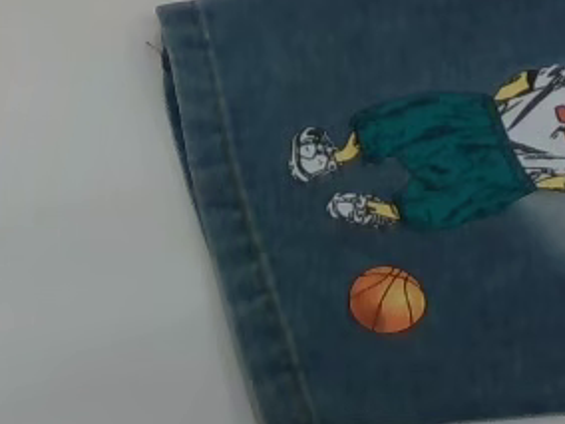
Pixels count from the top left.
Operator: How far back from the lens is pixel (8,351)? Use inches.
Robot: 18.4 in
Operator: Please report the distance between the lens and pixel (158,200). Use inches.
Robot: 19.6 in
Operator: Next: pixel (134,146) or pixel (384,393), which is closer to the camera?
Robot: pixel (384,393)
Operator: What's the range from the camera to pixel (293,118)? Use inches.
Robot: 19.5 in
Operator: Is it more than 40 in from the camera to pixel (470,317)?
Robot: nope
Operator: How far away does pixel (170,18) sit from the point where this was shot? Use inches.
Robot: 20.9 in
